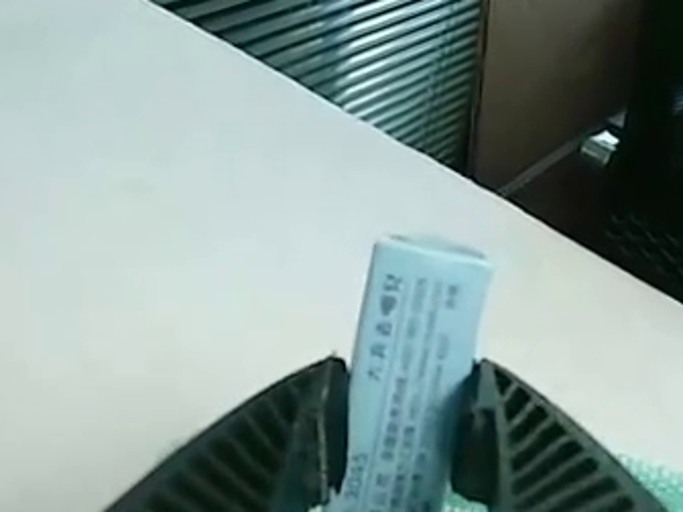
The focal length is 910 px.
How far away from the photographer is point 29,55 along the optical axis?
63.9 cm

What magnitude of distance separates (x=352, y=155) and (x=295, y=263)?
0.105 m

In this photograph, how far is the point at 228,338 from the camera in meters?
0.452

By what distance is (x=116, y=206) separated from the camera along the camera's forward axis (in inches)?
20.40

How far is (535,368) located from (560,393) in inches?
0.68

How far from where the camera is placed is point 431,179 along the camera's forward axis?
0.567 m

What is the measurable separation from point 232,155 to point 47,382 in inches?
7.75

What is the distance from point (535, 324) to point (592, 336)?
29 mm

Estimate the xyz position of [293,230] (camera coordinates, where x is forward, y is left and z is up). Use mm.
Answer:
(517, 27, 14)

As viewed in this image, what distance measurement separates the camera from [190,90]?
618 millimetres

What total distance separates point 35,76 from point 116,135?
0.092 meters

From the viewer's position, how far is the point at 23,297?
459mm

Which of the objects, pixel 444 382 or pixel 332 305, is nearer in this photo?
pixel 444 382

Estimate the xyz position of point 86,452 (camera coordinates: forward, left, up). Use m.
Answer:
(0.394, 0.105, -0.081)

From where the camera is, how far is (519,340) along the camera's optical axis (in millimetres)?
450

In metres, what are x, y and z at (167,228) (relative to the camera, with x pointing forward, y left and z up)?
(0.506, 0.093, 0.015)

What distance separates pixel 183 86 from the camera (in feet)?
2.041

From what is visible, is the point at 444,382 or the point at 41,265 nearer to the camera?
the point at 444,382

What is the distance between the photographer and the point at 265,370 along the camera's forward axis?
438 millimetres

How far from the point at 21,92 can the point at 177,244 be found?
0.183 metres
